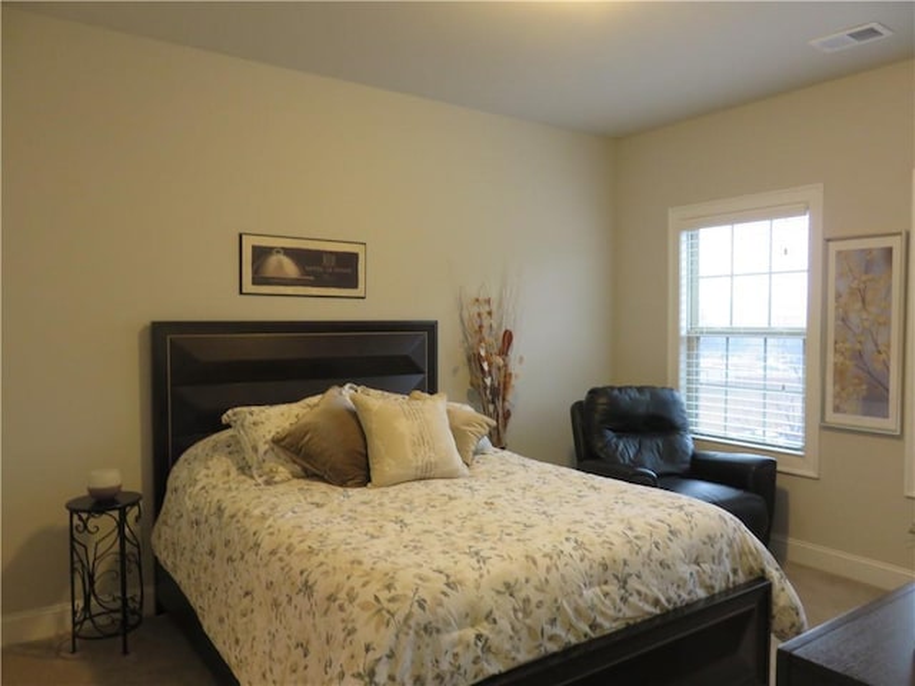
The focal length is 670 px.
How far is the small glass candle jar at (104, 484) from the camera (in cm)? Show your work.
Edges: (87, 484), (122, 484)
Actual size ≈ 14.8 cm
Apparent size = 122 - 87 = 35 px
Distance = focal length * actual size / apparent size = 670 * 14.8 / 35 = 283.3 cm
